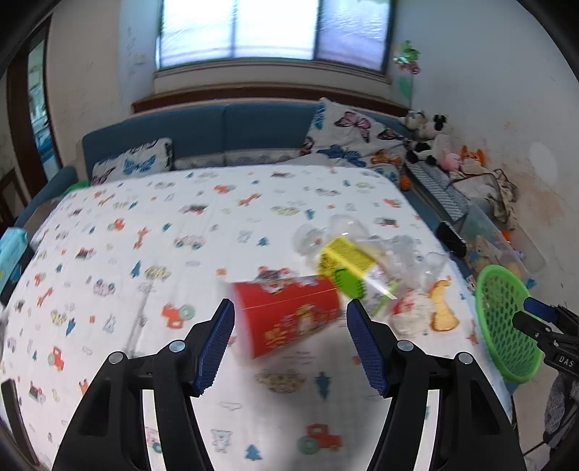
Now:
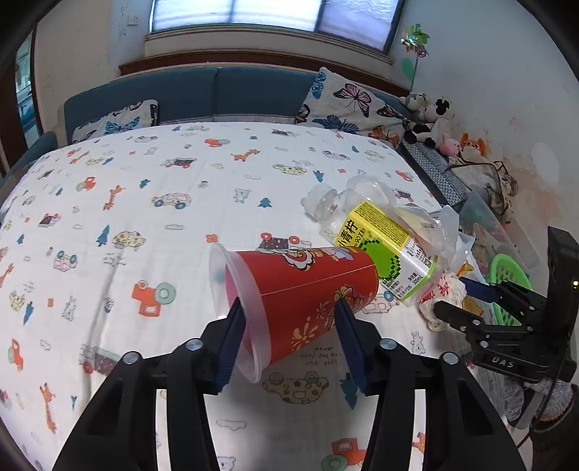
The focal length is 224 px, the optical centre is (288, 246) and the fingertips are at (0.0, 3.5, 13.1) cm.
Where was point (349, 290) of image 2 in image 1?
[311, 307]
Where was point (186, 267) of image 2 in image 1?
[202, 293]
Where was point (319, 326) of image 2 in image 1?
[287, 331]
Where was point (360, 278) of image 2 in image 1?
[321, 299]
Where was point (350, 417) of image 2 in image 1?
[322, 407]
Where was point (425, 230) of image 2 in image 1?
[383, 258]
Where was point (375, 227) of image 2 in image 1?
[344, 258]
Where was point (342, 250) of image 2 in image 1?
[310, 278]
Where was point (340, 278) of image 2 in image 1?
[303, 299]
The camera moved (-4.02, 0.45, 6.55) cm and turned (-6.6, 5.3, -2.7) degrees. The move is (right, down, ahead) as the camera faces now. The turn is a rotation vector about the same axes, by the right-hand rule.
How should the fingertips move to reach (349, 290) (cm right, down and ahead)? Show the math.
Same point in image 1: (311, 307)
Lens distortion: small
With the camera's turn undone = (311, 307) rotated by (6.6, -5.3, 2.7) degrees = (288, 280)
Disparity in x = 288 - 349 = -61 px
Pixels from centre = 288 - 288 = 0 px
Depth = (focal length × move right - pixels from centre × move ahead) / disparity = (224 × (-4.02) - 0 × 6.55) / (-61) = (-900.48 - 0) / (-61) = -900.48 / (-61) = 14.8 cm
Right of the camera ≈ 4.2 cm
Down from the camera ≈ 3.0 cm
Offset = (right, down, depth) - fingertips = (4.2, 3.0, 14.8) - (0.0, 3.5, 13.1) = (4.2, -0.5, 1.7) cm
If I closed now, would that point be between the fingertips? no
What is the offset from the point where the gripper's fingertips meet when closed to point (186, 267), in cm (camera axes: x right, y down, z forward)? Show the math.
Same point in image 1: (202, 293)
Lens distortion: small
With the camera's turn undone = (202, 293) rotated by (6.6, -5.3, 2.7) degrees = (177, 263)
Disparity in x = 177 - 186 = -9 px, too small to triangulate
Depth ≈ 19.6 cm
Right of the camera ≈ -9.7 cm
Down from the camera ≈ 2.0 cm
Offset = (right, down, depth) - fingertips = (-9.7, 2.0, 19.6) - (0.0, 3.5, 13.1) = (-9.7, -1.5, 6.5) cm
If I closed now, would that point be between the fingertips? no
